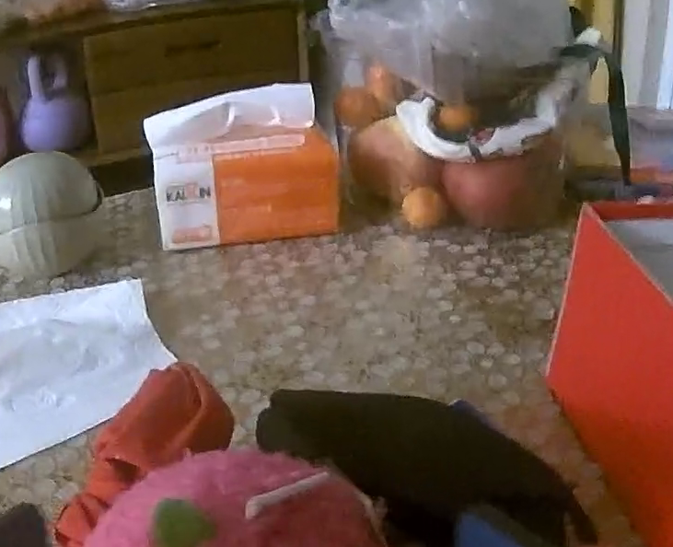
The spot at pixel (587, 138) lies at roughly 58.5 cm from the camera.
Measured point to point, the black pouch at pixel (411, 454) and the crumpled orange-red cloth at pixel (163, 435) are 9.5 cm apart.
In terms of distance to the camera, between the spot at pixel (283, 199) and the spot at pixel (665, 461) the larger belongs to the spot at pixel (283, 199).
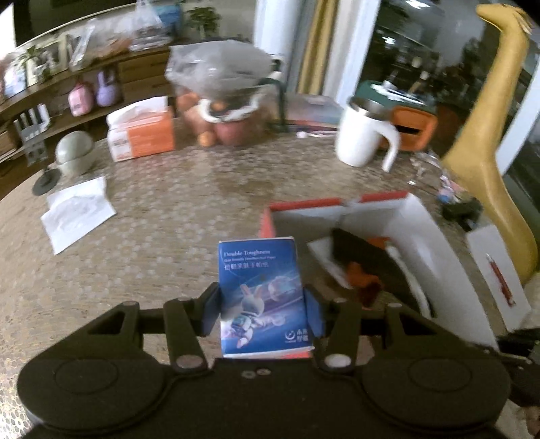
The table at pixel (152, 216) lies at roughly 35.6 cm from the camera.
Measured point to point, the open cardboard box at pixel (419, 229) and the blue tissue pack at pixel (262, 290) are 24.1 cm apart.
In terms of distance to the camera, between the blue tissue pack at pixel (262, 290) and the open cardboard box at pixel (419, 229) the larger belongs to the open cardboard box.
